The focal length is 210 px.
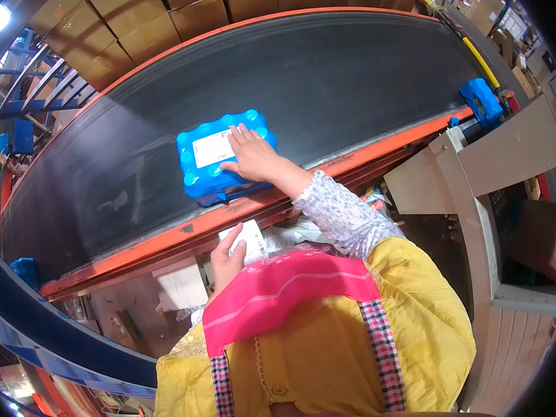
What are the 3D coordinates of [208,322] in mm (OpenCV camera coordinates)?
(-94, 163, 259)

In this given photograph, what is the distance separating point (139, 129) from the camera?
2.205ft

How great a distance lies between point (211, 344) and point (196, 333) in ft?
0.157

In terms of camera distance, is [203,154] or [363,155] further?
[363,155]

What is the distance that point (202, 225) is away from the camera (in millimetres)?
595

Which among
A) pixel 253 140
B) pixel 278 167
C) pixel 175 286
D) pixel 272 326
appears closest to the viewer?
pixel 272 326

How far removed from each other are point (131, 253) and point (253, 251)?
1.567 ft

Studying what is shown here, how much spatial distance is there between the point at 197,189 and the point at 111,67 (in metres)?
0.909

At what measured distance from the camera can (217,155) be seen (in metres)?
0.470

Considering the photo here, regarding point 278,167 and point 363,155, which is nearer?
point 278,167

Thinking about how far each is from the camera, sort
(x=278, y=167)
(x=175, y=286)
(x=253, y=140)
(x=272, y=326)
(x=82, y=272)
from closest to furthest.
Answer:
(x=272, y=326)
(x=278, y=167)
(x=253, y=140)
(x=82, y=272)
(x=175, y=286)

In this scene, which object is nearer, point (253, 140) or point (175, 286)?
point (253, 140)

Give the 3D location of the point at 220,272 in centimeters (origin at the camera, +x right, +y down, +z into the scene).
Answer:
(-10.3, 11.7, 36.7)

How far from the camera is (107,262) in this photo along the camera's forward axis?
0.583m

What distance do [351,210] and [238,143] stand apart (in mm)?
274

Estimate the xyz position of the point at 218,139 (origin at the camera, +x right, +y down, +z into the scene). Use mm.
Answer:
(-143, -166, 480)

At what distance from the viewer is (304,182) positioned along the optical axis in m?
0.390

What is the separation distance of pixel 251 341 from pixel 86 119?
1.219 meters

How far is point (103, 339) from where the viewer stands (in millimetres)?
391

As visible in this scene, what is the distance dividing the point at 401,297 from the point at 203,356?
0.244 meters

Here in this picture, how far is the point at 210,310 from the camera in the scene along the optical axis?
0.283m

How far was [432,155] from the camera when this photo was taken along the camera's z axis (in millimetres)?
811

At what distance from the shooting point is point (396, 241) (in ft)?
0.869
